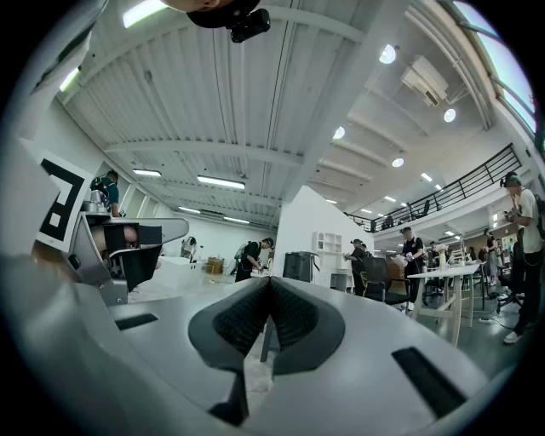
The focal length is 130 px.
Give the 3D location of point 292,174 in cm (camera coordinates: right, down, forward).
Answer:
(39.4, -84.5, 253.3)

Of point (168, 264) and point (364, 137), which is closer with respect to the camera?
point (168, 264)

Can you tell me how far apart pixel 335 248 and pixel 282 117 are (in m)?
3.796

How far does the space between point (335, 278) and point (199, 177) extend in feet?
15.344

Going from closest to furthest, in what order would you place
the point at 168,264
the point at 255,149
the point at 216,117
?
1. the point at 216,117
2. the point at 255,149
3. the point at 168,264

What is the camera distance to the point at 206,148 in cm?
199.3

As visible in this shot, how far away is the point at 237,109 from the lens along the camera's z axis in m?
1.428

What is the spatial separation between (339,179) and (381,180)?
7.549 ft

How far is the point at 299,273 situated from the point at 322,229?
204.5cm

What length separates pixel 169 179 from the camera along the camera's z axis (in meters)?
3.524

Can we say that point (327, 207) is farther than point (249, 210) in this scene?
No

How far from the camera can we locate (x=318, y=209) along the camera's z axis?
424.0 cm

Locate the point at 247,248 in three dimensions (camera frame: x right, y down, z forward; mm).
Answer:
(-512, 633, 2482)

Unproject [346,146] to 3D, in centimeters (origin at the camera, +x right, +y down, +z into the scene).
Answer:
(319.1, -304.4, 478.4)

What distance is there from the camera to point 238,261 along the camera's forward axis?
241.1 centimetres

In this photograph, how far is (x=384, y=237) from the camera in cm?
489.2

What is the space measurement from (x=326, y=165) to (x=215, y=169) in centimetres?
517.0

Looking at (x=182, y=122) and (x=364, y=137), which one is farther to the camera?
(x=364, y=137)

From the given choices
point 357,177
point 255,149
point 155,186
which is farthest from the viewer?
point 357,177

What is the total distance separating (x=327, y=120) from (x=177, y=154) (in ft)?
10.087

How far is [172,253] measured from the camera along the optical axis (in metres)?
4.941

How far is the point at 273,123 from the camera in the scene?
5.288 ft

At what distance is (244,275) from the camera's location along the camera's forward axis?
92.60 inches
